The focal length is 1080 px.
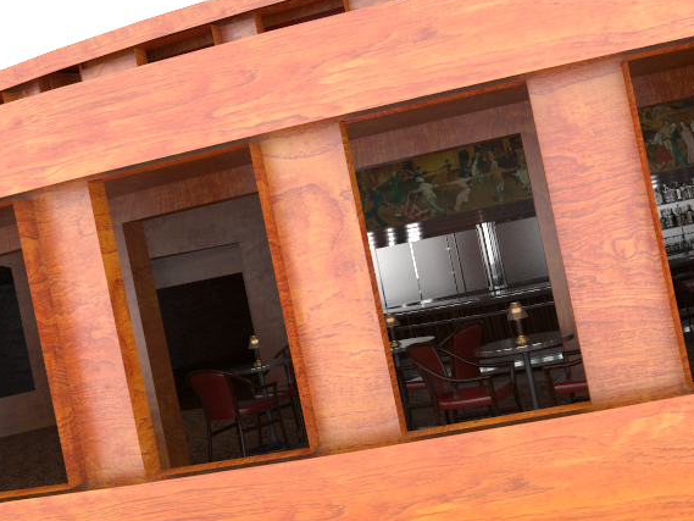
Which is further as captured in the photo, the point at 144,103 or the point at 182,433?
the point at 182,433

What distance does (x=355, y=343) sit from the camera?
4.99 meters

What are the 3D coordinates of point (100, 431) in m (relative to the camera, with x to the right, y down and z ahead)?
(-1.22, 0.85, 5.37)

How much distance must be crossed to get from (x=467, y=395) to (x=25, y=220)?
301 cm

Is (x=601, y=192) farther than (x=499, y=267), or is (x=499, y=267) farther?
(x=499, y=267)

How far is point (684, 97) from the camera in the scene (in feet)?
23.4

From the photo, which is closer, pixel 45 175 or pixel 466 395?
pixel 45 175

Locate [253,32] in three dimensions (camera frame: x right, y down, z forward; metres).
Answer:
(-0.69, -1.67, 7.91)

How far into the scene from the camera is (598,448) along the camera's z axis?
181 inches

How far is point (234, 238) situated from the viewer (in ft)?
53.7

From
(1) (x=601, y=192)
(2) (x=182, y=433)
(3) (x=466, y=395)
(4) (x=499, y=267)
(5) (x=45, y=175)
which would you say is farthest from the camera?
(4) (x=499, y=267)

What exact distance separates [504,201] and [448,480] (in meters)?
12.3

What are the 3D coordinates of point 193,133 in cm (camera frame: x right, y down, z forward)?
(-70, -58, 491)

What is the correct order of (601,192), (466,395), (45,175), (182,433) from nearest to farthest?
(601,192) < (45,175) < (466,395) < (182,433)

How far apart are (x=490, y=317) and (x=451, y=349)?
618 centimetres

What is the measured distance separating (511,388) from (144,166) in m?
3.01

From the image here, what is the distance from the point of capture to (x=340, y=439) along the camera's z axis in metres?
5.03

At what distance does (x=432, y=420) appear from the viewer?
29.5 feet

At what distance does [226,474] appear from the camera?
4.95 m

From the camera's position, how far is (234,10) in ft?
25.4

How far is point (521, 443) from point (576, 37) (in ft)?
5.71

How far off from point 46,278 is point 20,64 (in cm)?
371

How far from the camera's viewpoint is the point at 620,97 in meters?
4.75
